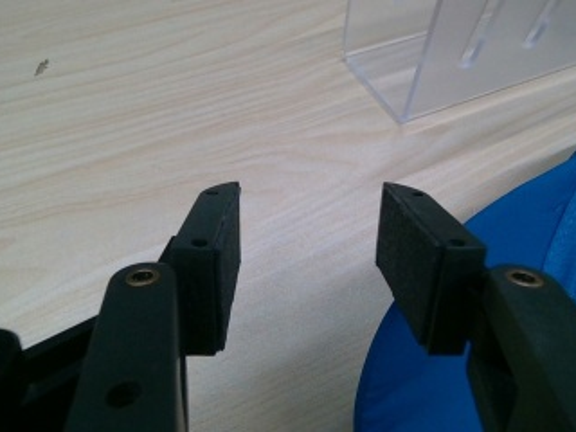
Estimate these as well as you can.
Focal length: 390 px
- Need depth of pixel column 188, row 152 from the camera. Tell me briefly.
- The z-distance from the camera to pixel column 188, row 152 is 19.2 centimetres.
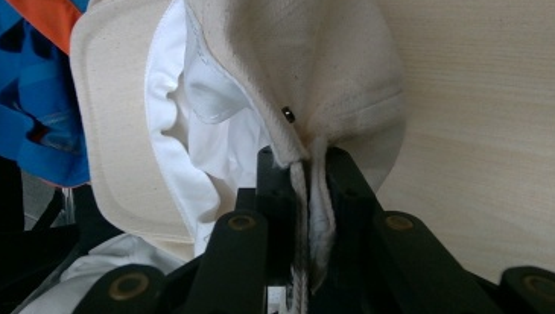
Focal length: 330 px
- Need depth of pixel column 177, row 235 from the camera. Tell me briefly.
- The z-distance from the camera to pixel column 177, row 235 is 26.7 centimetres.
